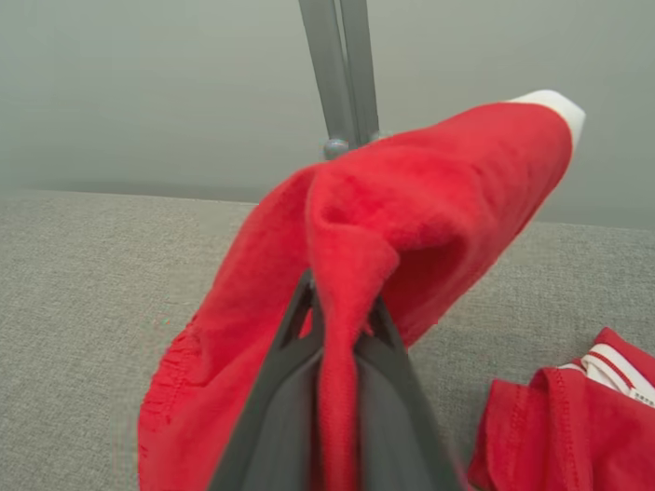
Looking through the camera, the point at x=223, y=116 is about 60.9 cm away.
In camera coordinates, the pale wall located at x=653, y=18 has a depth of 40.7 cm.
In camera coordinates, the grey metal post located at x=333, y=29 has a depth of 48.6 cm.
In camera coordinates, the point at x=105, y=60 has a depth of 57.6 cm.
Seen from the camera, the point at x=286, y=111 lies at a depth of 58.4 cm.
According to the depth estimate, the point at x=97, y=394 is 26.8 cm from the camera.
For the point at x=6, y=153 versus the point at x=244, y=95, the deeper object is the point at x=6, y=153.
